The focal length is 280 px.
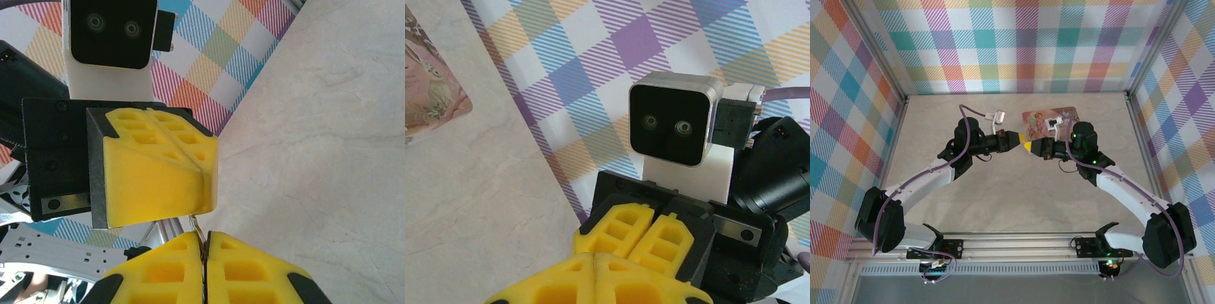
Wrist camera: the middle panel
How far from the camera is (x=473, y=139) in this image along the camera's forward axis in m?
0.47

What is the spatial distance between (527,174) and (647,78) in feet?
1.53

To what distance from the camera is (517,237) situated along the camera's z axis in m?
0.47

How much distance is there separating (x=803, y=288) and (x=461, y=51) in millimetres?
639

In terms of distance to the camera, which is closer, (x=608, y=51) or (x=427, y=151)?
(x=427, y=151)

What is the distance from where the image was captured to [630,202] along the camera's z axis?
0.489 ft

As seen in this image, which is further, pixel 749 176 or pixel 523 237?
pixel 523 237

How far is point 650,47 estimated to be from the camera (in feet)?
2.08

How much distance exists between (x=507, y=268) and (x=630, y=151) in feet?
1.29

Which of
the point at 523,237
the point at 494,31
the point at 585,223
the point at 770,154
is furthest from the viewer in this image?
the point at 494,31

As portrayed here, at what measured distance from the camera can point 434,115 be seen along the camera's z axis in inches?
12.05

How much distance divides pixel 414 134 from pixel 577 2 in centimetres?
50.6

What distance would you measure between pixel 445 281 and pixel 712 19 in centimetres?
65.2

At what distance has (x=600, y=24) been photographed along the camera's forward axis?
0.65m

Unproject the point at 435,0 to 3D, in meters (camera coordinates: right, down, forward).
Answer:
(-0.335, -0.294, 0.539)

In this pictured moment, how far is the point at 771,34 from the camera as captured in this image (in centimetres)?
58.1

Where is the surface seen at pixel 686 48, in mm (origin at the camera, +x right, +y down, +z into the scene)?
(168, -221, 621)

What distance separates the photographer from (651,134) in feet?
0.50

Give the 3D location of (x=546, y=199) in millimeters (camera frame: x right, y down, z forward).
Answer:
(-129, 101, 589)

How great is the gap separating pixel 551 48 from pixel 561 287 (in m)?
0.68

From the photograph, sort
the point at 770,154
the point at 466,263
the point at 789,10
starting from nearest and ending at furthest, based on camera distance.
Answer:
the point at 770,154 → the point at 466,263 → the point at 789,10

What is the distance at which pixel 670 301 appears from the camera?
6.2 centimetres

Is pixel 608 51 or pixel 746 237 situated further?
pixel 608 51
